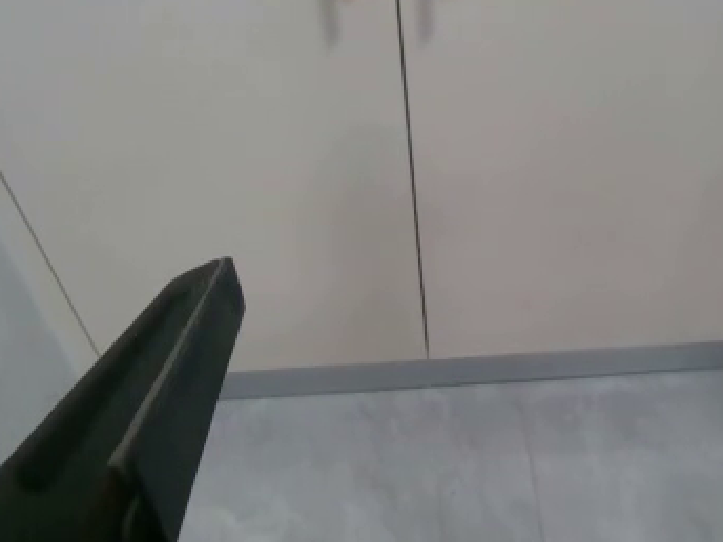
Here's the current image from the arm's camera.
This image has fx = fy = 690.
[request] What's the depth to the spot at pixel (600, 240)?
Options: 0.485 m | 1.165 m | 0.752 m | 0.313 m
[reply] 0.752 m
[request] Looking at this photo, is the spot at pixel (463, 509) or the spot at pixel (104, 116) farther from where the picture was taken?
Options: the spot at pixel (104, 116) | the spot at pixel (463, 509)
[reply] the spot at pixel (463, 509)
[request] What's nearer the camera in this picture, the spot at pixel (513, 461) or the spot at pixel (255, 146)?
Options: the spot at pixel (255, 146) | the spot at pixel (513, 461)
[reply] the spot at pixel (255, 146)
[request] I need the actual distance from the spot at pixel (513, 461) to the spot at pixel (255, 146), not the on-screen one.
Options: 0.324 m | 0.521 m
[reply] 0.521 m
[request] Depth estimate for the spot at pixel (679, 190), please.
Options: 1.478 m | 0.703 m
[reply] 0.703 m
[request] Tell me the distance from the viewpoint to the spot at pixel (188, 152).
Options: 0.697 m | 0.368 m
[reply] 0.697 m
